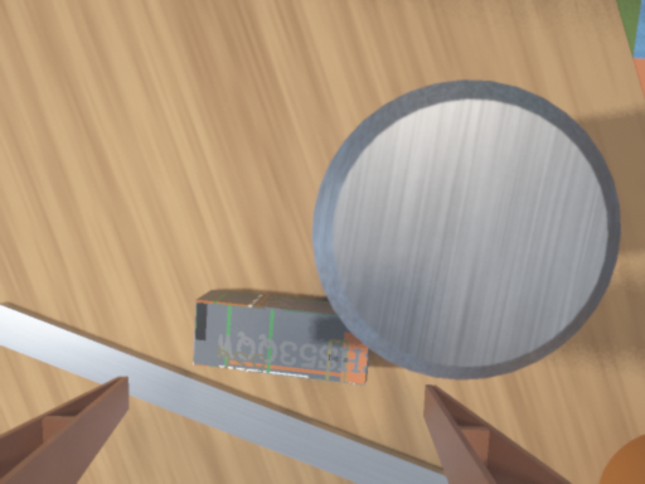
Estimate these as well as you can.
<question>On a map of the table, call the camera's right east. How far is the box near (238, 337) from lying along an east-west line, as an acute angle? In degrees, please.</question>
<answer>5</answer>
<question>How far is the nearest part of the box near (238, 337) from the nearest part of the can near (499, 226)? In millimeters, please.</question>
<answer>21</answer>
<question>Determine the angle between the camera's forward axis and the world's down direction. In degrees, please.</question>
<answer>9</answer>
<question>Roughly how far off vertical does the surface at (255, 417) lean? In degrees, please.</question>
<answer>90</answer>
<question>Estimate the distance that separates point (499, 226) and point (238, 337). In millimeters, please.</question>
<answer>147</answer>
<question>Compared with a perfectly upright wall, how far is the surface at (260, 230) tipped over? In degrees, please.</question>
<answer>90</answer>
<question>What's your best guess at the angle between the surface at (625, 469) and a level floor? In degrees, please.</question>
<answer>87</answer>
